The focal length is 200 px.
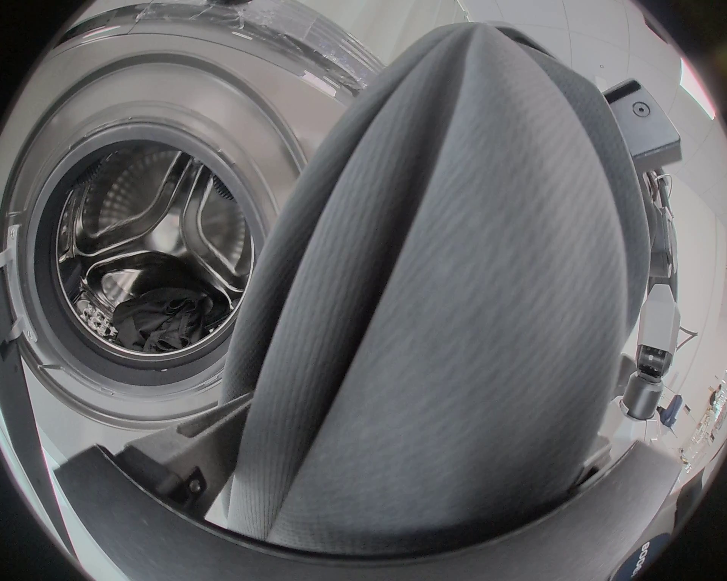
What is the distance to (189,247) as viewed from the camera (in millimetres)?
345

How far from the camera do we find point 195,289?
37.8 cm

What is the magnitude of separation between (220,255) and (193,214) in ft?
0.386

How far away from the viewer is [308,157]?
0.645 ft

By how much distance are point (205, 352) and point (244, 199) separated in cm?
23.8

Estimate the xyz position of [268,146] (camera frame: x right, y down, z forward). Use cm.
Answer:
(-10.0, -15.3, 16.6)

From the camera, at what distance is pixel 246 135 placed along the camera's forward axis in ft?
0.486

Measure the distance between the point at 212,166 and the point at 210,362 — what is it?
24.5 cm

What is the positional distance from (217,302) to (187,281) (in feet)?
0.341

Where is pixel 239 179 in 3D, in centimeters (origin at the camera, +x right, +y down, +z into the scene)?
(-12.6, -11.3, 16.3)

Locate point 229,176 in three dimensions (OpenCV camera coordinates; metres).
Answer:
(-0.133, -0.113, 0.155)

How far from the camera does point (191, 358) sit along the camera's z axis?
0.773 ft

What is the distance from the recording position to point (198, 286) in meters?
0.391

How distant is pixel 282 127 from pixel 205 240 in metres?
0.346

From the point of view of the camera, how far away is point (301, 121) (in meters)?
0.170

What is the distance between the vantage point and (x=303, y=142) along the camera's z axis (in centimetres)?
18.5

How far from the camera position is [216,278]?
42.2 centimetres
